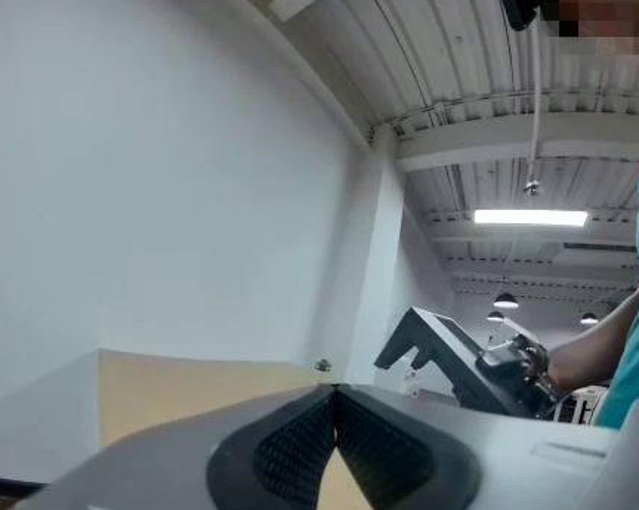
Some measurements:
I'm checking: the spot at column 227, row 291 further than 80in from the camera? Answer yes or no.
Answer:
No
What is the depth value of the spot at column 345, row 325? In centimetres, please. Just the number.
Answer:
137.7
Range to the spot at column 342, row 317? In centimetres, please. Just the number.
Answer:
141.0
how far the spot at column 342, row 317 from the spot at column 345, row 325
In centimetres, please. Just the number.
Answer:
6.3
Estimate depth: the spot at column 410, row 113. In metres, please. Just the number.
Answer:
1.621
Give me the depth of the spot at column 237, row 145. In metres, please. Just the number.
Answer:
0.971
